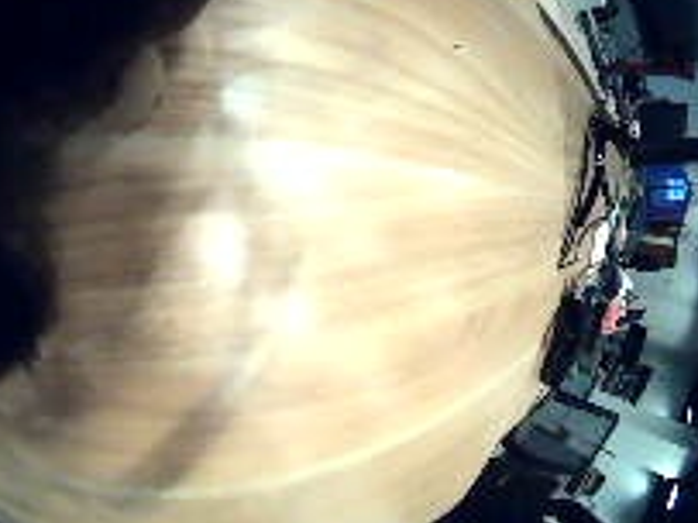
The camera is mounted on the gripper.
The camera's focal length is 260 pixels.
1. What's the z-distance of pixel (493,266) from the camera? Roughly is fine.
160 mm
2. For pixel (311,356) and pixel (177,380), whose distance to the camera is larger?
Pixel (311,356)
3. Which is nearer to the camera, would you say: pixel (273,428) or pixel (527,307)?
Pixel (273,428)
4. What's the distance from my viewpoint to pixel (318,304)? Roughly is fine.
102 mm
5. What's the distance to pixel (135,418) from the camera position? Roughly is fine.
75 mm
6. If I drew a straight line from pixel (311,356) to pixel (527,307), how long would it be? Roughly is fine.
201 mm
